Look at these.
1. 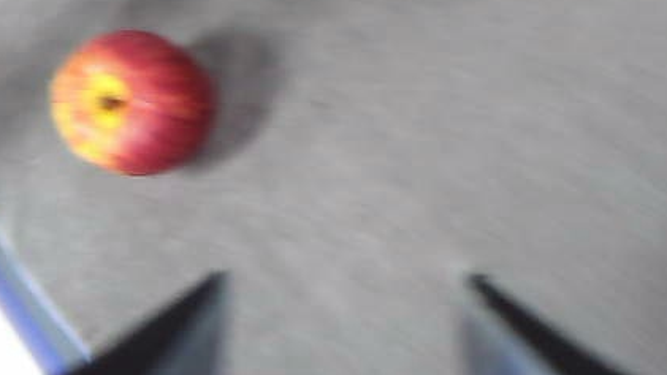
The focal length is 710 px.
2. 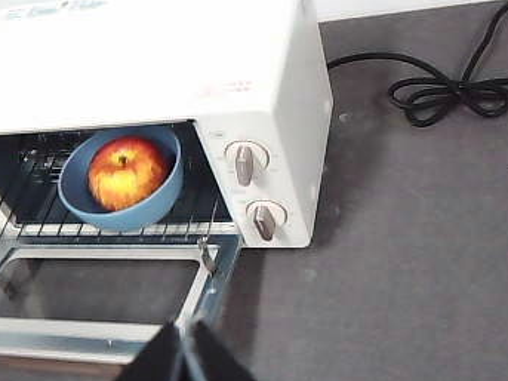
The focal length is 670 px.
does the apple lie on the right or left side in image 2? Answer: left
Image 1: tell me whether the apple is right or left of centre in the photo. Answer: left
